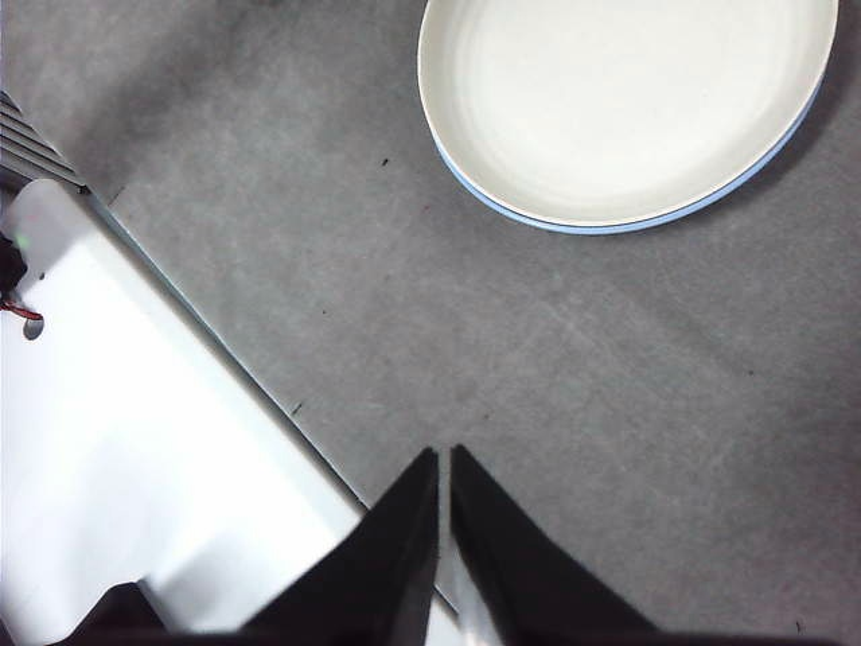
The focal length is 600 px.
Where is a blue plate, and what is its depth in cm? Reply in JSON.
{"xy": [632, 225], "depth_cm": 29.4}
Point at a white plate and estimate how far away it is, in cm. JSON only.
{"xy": [626, 101], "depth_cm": 32.1}
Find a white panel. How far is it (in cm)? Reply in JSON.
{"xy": [150, 446], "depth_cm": 37.8}
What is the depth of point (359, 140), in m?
0.381
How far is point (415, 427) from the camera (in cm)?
33.0
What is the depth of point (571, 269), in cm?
32.0
